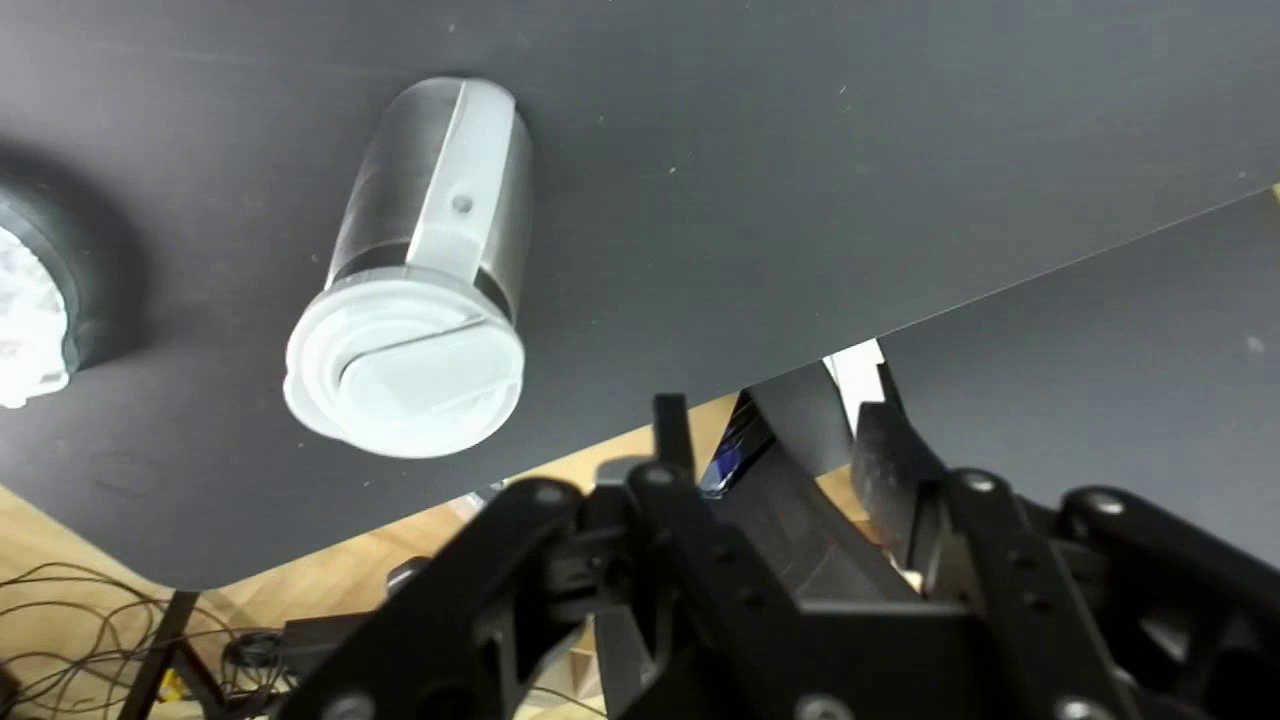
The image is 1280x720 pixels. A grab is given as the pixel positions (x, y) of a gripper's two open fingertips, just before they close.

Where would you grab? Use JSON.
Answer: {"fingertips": [[302, 271], [536, 321]]}

